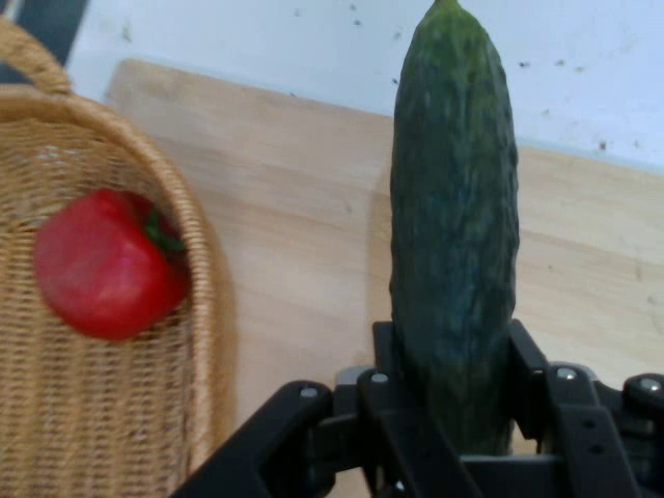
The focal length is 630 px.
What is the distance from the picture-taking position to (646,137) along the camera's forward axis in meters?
0.34

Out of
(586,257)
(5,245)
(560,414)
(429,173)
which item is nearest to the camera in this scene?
(560,414)

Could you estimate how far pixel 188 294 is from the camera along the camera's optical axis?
0.35 m

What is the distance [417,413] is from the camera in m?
0.12

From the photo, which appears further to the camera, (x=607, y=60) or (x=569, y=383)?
(x=607, y=60)

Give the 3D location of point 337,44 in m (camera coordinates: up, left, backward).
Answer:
(0.128, -0.003, -0.394)

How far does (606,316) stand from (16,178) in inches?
13.31

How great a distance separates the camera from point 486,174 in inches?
5.41

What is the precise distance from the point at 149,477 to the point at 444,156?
0.884 feet

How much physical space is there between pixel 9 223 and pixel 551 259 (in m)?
0.32

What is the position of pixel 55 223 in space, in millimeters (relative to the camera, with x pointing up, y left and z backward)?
(12, 133, -303)

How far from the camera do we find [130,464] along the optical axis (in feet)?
1.11

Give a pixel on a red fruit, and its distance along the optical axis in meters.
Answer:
(104, 265), 0.296 meters

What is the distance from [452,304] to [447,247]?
1.3 cm

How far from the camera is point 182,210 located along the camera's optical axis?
0.948 feet

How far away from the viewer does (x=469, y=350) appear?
0.14m

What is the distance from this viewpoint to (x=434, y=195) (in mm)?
140

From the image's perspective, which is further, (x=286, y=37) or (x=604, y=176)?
(x=286, y=37)
